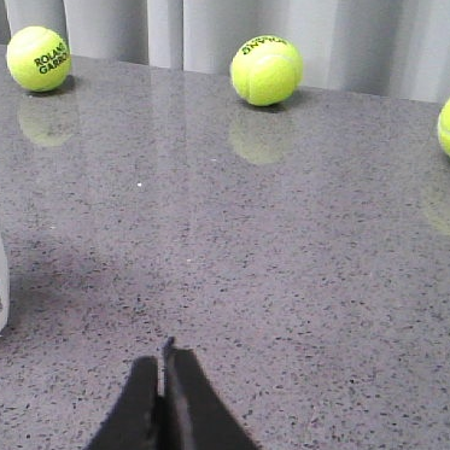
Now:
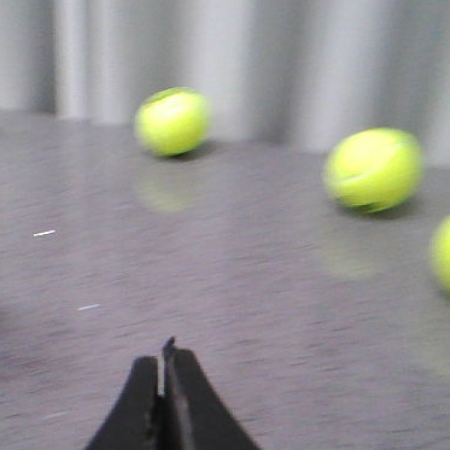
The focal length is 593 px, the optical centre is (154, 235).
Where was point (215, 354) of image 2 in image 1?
[320, 312]
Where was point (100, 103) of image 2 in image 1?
[189, 51]
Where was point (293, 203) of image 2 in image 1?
[396, 158]
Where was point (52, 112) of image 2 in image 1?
[139, 62]
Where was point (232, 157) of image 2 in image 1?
[328, 108]
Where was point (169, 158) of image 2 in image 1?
[261, 109]
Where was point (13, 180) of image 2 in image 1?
[106, 131]
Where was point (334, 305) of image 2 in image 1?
[445, 268]
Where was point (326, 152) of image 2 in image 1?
[431, 104]
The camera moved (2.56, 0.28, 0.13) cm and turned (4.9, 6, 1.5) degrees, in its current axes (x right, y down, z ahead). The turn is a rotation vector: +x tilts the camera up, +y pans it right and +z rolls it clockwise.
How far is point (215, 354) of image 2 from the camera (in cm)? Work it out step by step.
Match in image 1: (320, 312)
Lens distortion: small
Without the rotation = (320, 312) rotated by (-4.9, -6, -1.5) degrees = (259, 358)
Disparity in x = 259 - 215 = 44 px
Pixels from centre = 259 - 154 = 105 px
Depth = (focal length × move right - pixels from centre × move ahead) / disparity = (593 × 2.56 - 105 × 0.13) / 44 = (1518.08 - 13.65) / 44 = 1504.43 / 44 = 34.2 cm
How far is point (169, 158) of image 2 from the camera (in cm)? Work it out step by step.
Match in image 1: (261, 109)
Lens distortion: small
Without the rotation = (261, 109) rotated by (-4.9, -6, -1.5) degrees = (194, 161)
Disparity in x = 194 - 169 = 25 px
Pixels from centre = 194 - 154 = 40 px
Depth = (focal length × move right - pixels from centre × move ahead) / disparity = (593 × 2.56 - 40 × 0.13) / 25 = (1518.08 - 5.2) / 25 = 1512.88 / 25 = 60.5 cm
